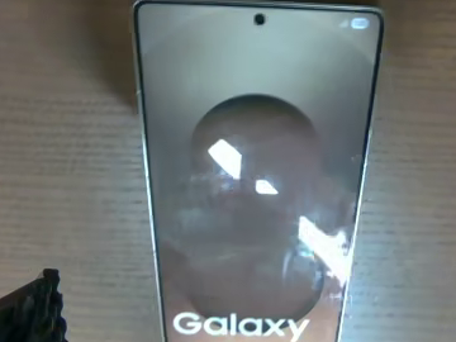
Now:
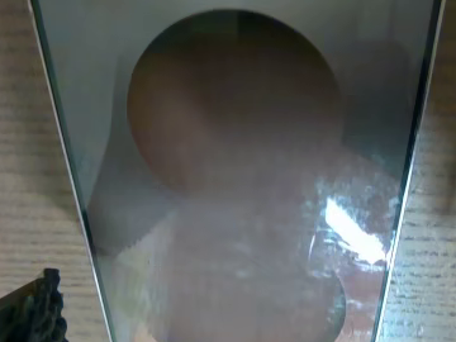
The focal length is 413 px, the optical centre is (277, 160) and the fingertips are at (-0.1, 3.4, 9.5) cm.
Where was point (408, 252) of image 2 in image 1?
[364, 242]
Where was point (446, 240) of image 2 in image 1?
[388, 233]
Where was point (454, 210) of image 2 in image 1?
[392, 213]
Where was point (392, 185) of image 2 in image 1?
[351, 195]
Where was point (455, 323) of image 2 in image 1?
[398, 293]
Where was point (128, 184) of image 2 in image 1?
[183, 197]
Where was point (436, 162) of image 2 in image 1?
[378, 182]
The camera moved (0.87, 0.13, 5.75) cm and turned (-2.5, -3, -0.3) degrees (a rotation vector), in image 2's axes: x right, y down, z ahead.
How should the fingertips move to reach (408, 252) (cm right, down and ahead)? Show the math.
Same point in image 1: (364, 242)
Lens distortion: small
Without the rotation = (364, 242) rotated by (2.5, 3, 0.3) degrees = (386, 225)
Disparity in y = 225 - 252 = -27 px
Pixels from centre = 225 - 160 = 65 px
Depth = (focal length × move down - pixels from centre × move ahead) / disparity = (413 × 0.13 - 65 × 5.75) / (-27) = (53.69 - 373.75) / (-27) = -320.06 / (-27) = 11.9 cm
Right of the camera = (x - centre x) × depth / focal length = (408 - 277) × 11.9 / 413 = 3.8 cm
Down from the camera = (y - centre y) × depth / focal length = (252 - 160) × 11.9 / 413 = 2.7 cm
Offset = (right, down, depth) - fingertips = (3.8, 2.7, 11.9) - (-0.1, 3.4, 9.5) = (3.9, -0.7, 2.4) cm
Would closing now pinch that exact spot? no
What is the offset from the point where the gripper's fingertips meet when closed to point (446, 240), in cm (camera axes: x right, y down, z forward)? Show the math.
Same point in image 1: (388, 233)
Lens distortion: small
Without the rotation = (388, 233) rotated by (2.5, 3, 0.3) degrees = (410, 216)
Disparity in x = 410 - 446 = -36 px
Pixels from centre = 410 - 277 = 133 px
Depth = (focal length × move right - pixels from centre × move ahead) / disparity = (413 × 0.87 - 133 × 5.75) / (-36) = (359.31 - 764.75) / (-36) = -405.44 / (-36) = 11.3 cm
Right of the camera = (x - centre x) × depth / focal length = (446 - 277) × 11.3 / 413 = 4.6 cm
Down from the camera = (y - centre y) × depth / focal length = (240 - 160) × 11.3 / 413 = 2.2 cm
Offset = (right, down, depth) - fingertips = (4.6, 2.2, 11.3) - (-0.1, 3.4, 9.5) = (4.7, -1.2, 1.8) cm
Would closing now pinch that exact spot? no
